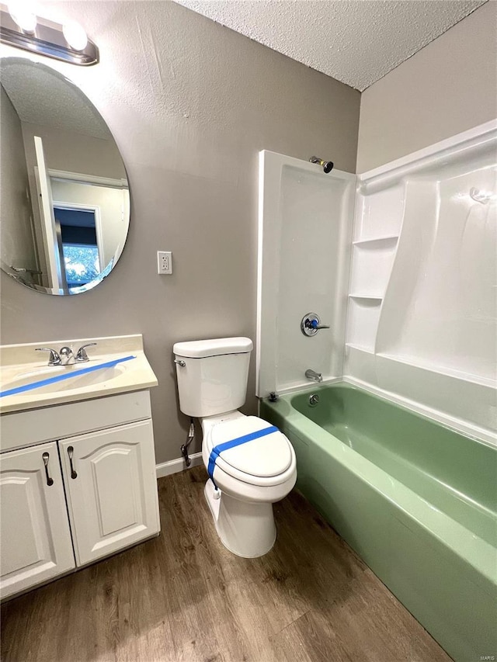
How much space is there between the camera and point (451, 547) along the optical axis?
849mm

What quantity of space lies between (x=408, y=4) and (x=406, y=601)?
2.49 m

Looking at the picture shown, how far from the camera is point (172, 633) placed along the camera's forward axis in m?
0.95

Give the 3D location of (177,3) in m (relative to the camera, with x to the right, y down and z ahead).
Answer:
(-0.32, -1.48, 1.25)

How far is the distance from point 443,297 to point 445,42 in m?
1.27

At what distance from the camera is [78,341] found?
130 centimetres

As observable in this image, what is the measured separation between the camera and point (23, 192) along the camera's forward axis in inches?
45.3

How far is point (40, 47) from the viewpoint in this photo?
1.07 metres

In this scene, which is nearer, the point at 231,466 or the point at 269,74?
the point at 231,466

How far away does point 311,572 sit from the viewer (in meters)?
1.15

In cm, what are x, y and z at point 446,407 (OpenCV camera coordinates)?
(108, 42, 151)

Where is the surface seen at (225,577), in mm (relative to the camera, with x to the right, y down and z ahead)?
(-93, 1004, 1126)

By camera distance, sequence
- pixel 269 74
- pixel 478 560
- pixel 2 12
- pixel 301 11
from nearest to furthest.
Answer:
pixel 478 560
pixel 2 12
pixel 301 11
pixel 269 74

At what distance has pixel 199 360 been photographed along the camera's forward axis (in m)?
1.41

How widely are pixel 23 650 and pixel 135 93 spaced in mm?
2155

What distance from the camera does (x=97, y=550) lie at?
110cm

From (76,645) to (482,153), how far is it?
101 inches

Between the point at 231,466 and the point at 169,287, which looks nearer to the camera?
the point at 231,466

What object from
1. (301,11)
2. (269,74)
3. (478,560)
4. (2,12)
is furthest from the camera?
(269,74)

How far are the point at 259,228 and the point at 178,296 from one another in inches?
24.3

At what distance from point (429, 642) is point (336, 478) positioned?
1.79 ft

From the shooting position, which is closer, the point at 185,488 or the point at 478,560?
the point at 478,560

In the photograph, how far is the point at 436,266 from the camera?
1534mm
